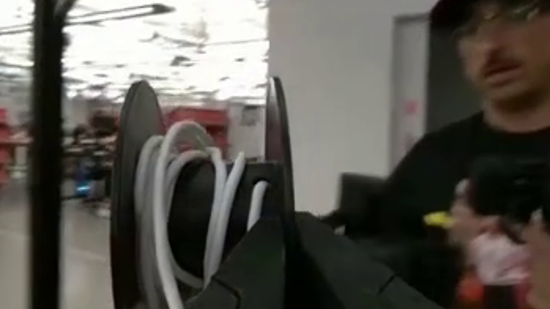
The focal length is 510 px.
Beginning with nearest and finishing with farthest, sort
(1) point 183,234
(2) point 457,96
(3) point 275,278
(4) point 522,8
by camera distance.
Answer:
1. (3) point 275,278
2. (1) point 183,234
3. (4) point 522,8
4. (2) point 457,96

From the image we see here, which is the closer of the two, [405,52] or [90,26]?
[405,52]

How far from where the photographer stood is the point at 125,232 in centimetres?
11.3

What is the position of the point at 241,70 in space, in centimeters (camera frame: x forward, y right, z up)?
(451.2, -30.0, 74.7)

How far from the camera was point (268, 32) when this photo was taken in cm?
388.8

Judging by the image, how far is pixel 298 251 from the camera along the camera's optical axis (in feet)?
0.284

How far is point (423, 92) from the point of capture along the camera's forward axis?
3444mm

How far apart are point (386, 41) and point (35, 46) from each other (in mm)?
3135

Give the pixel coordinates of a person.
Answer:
(516, 150)

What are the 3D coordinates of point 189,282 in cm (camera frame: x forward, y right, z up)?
(11.2, -1.9, -2.8)

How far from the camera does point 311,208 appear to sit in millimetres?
3878

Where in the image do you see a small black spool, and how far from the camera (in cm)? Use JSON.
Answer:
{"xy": [199, 212], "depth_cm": 11.7}

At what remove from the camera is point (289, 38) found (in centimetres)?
382.9

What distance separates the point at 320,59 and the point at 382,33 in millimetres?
472

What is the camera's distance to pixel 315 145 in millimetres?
3819

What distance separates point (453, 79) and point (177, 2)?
2553 mm

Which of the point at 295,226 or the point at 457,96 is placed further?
the point at 457,96

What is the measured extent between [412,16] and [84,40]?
3.058 metres

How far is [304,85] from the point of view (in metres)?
3.815
